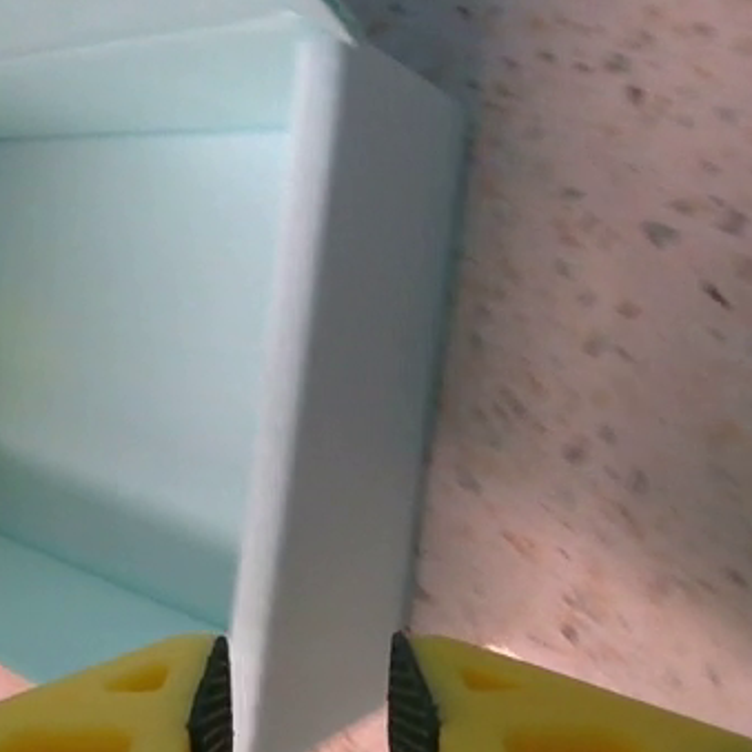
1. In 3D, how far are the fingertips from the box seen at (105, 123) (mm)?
Distance is 130 mm.
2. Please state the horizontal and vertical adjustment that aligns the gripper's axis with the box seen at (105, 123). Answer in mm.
It's 43 mm to the left and 35 mm up.
